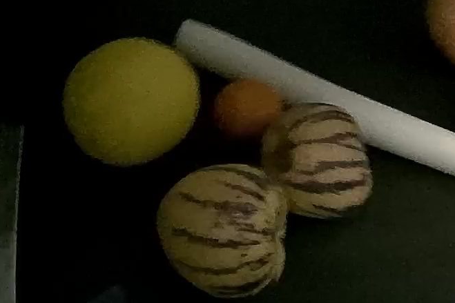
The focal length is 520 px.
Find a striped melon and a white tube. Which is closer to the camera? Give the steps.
Striped melon: pixel (221, 220), depth ~ 20.5 cm
White tube: pixel (390, 130), depth ~ 27.9 cm
Compare the depths: 20.5 < 27.9
Answer: striped melon
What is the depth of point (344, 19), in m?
0.356
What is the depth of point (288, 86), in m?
0.272
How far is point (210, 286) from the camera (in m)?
0.206
